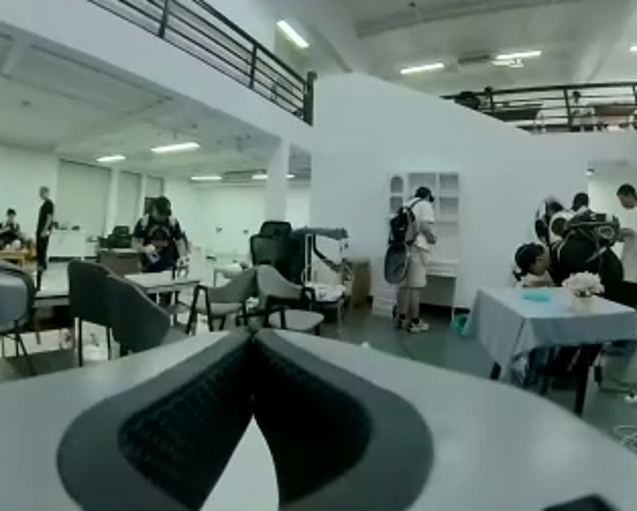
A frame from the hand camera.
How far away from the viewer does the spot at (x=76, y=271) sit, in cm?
157.4
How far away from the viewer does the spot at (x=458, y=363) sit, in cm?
283.3
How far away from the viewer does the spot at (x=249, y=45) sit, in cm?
383.3
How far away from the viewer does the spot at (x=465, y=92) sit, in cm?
555.4
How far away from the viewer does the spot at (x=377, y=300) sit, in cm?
443.9
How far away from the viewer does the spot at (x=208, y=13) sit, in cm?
287.7
